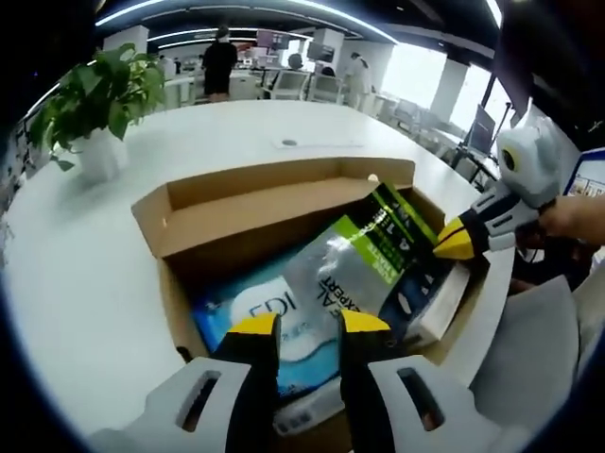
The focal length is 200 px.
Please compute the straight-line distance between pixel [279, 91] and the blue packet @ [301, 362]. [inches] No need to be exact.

Around 109 in.

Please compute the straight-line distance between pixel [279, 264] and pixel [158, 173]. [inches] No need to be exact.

Around 13 in.

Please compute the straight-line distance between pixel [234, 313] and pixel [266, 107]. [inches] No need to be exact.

Around 33 in.

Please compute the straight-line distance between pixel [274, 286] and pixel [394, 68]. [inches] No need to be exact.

Around 239 in.

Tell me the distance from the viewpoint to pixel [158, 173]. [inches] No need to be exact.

Around 12 in.

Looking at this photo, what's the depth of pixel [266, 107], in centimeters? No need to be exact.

Around 73 cm.

